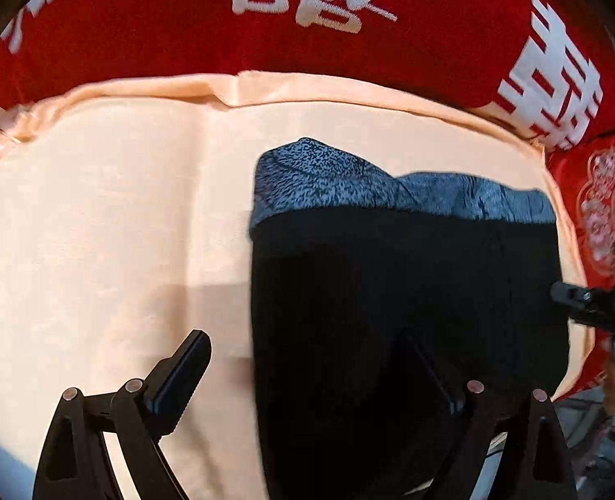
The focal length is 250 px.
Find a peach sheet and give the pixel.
(116, 228)
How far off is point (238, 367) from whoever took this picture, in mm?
180mm.
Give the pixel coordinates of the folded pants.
(405, 319)
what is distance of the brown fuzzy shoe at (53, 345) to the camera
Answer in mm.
No brown fuzzy shoe in view, so I can't say.
